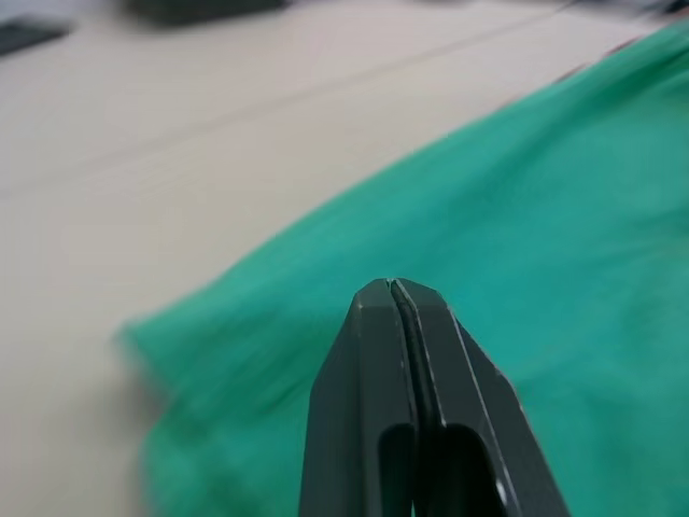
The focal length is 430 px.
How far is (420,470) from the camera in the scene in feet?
0.20

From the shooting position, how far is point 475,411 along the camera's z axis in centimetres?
5.9

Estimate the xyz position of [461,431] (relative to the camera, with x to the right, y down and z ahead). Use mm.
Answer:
(16, 23, 57)

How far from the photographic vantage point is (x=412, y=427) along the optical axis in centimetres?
5.7

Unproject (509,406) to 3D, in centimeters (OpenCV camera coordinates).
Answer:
(2.4, 2.2, 6.1)

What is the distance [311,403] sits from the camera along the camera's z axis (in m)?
0.07

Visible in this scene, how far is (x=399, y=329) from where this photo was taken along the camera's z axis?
0.07m

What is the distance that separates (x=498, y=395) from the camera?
62 millimetres

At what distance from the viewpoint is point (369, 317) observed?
71 millimetres

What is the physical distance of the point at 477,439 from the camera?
0.06m

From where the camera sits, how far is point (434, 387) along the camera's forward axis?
60 millimetres
